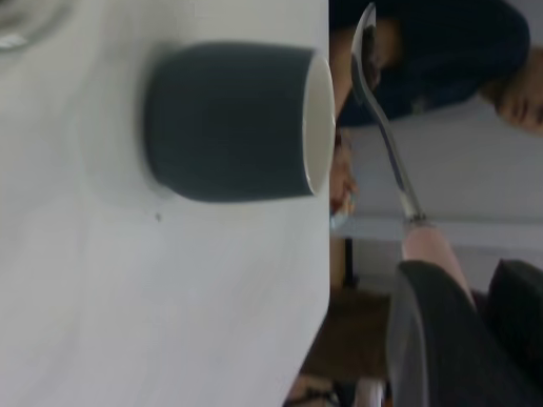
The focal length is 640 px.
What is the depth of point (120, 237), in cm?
32.8
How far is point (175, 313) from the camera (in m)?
0.394
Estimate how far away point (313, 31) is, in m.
0.737
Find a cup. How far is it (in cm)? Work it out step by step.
Position in the image: (240, 115)
Endpoints: (239, 43), (239, 201)
Apparent size = 201 - 43 = 158 px
Real size: about 8.4 cm
Distance from the camera = focal length * real size / apparent size = 640 * 8.4 / 158 = 34.0 cm
